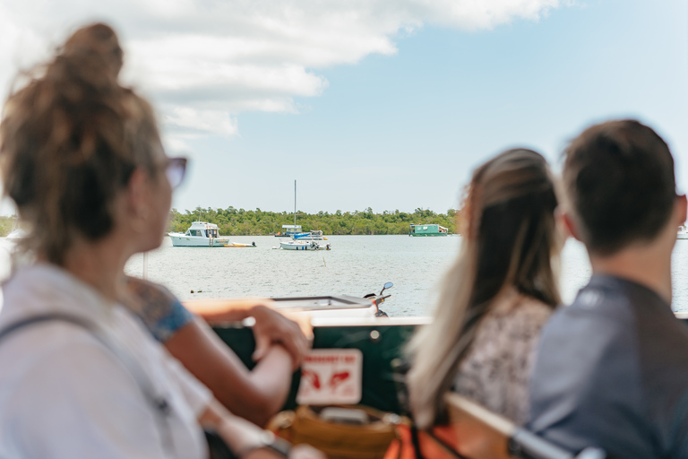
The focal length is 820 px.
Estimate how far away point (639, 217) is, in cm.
193.2
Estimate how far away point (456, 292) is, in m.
1.98
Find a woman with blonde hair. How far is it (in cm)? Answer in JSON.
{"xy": [491, 294], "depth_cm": 197.0}
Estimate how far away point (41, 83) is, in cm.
186.7
